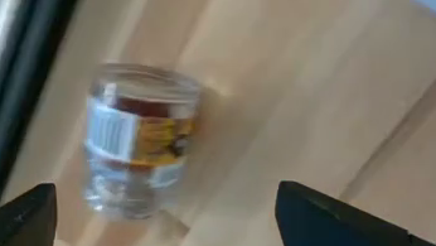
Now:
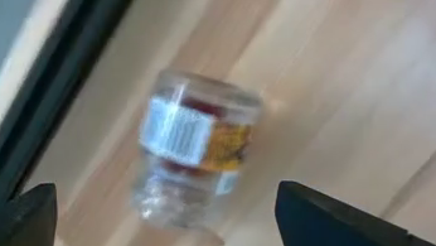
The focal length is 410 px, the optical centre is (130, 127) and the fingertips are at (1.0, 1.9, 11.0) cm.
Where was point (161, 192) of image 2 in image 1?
[107, 189]
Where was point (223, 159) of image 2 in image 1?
[154, 154]
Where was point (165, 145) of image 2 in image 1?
[101, 145]
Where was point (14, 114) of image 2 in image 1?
out of view
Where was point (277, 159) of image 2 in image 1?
[232, 146]
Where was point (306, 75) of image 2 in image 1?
[247, 65]
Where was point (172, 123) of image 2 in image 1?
[103, 124]
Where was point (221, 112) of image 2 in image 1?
[158, 108]
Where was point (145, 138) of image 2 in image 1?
[87, 138]
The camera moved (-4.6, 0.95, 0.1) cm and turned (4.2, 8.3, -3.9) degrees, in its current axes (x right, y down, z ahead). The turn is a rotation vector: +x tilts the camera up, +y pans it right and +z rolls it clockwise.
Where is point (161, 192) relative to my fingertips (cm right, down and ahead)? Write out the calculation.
Match in image 1: (107, 189)
Lens distortion: small
Corrected for the turn = (107, 189) rotated by (-4.2, -8.3, 3.9) degrees = (40, 218)
Disparity in x = 40 − 161 = -121 px
Pixels from centre = 40 − 130 = -90 px
Depth = (focal length × move right − pixels from centre × move ahead) / disparity = (410 × (-4.6) − (-90) × 0.1) / (-121) = (-1886 − (-9)) / (-121) = -1877 / (-121) = 15.5 cm
Right of the camera = (x − centre x) × depth / focal length = (161 − 130) × 15.5 / 410 = 1.2 cm
Down from the camera = (y − centre y) × depth / focal length = (192 − 127) × 15.5 / 410 = 2.5 cm
Offset = (right, down, depth) − fingertips = (1.2, 2.5, 15.5) − (1.0, 1.9, 11.0) = (0.2, 0.6, 4.5) cm
Between the fingers? no
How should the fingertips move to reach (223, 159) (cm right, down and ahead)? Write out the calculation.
Match in image 1: (154, 154)
Lens distortion: small
Corrected for the turn = (154, 154) rotated by (-4.2, -8.3, 3.9) degrees = (92, 184)
Disparity in x = 92 − 223 = -131 px
Pixels from centre = 92 − 130 = -38 px
Depth = (focal length × move right − pixels from centre × move ahead) / disparity = (410 × (-4.6) − (-38) × 0.1) / (-131) = (-1886 − (-3.8)) / (-131) = -1882.2 / (-131) = 14.4 cm
Right of the camera = (x − centre x) × depth / focal length = (223 − 130) × 14.4 / 410 = 3.3 cm
Down from the camera = (y − centre y) × depth / focal length = (159 − 127) × 14.4 / 410 = 1.1 cm
Offset = (right, down, depth) − fingertips = (3.3, 1.1, 14.4) − (1.0, 1.9, 11.0) = (2.3, -0.8, 3.4) cm
Between the fingers? no
